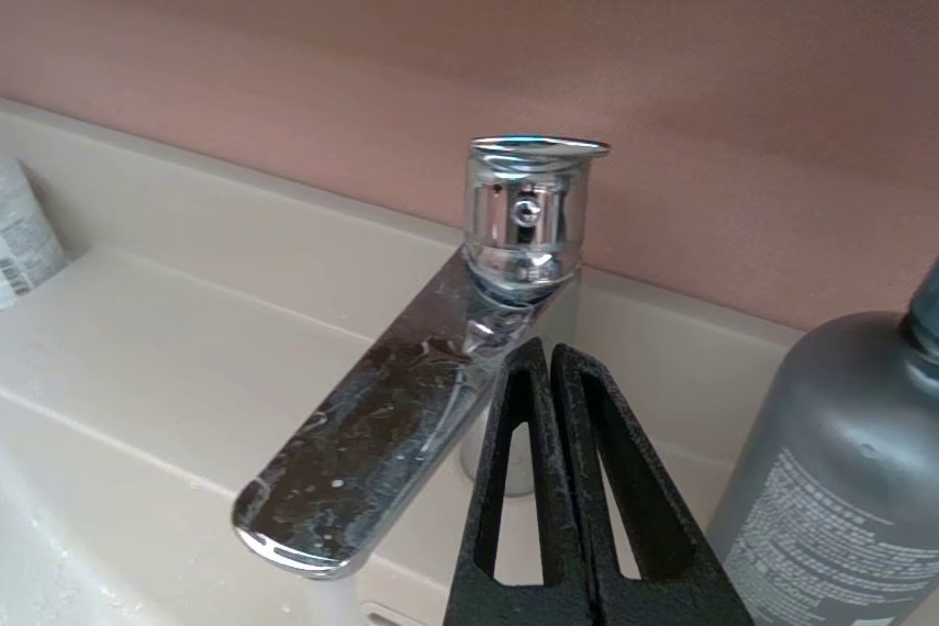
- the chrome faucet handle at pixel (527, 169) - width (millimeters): 41
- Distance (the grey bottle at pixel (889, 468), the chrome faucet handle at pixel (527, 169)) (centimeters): 14
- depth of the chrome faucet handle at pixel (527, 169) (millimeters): 231
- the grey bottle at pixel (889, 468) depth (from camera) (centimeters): 19
